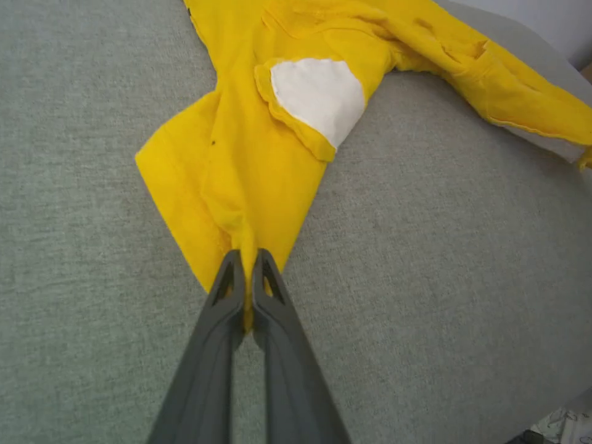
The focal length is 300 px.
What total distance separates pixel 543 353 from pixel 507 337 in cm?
3.2

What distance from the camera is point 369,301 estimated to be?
0.548 ft

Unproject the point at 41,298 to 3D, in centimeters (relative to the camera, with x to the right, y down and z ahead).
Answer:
(-10.2, 3.1, 11.0)

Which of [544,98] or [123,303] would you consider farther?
[544,98]

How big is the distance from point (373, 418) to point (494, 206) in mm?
163

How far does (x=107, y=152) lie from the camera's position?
0.456 feet

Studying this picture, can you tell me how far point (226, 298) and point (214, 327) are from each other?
0.010 meters

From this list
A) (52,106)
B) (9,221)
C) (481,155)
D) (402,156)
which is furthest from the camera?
(481,155)

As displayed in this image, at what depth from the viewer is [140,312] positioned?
4.82 inches

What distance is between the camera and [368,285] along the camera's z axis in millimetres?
170

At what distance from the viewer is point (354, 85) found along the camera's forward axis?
0.615ft

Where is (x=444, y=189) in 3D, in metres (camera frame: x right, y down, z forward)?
(0.098, -0.022, 0.212)

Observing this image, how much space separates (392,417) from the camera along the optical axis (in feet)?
0.516

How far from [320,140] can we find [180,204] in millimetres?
79

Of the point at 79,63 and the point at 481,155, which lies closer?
the point at 79,63

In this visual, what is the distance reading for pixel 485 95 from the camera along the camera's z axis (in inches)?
9.50

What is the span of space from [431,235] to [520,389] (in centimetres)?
10.7

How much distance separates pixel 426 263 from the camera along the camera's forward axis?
0.189m

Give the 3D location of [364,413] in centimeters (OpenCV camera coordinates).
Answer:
(3.2, 9.2, 15.1)

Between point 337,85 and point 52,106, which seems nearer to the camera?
point 52,106

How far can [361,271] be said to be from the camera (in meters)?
0.170

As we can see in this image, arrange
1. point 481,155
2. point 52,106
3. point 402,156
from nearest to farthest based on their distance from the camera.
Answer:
point 52,106 → point 402,156 → point 481,155

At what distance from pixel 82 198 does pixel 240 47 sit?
12.6 cm
